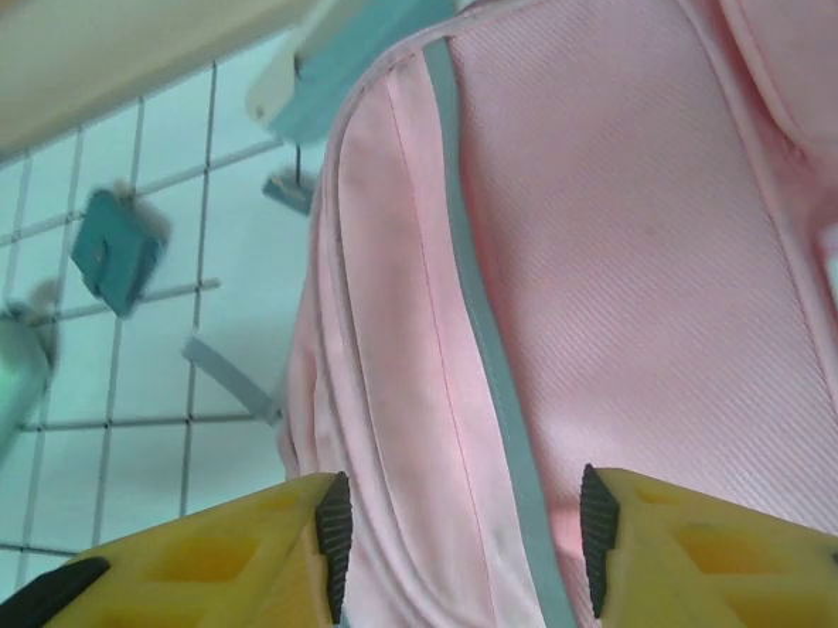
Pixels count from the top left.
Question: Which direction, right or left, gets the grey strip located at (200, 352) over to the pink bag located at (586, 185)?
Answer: right

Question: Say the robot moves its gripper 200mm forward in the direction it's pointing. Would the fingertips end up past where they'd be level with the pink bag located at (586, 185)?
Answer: yes

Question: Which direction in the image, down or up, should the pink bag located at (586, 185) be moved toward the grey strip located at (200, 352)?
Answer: down

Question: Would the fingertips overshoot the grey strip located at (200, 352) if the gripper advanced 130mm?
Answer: no

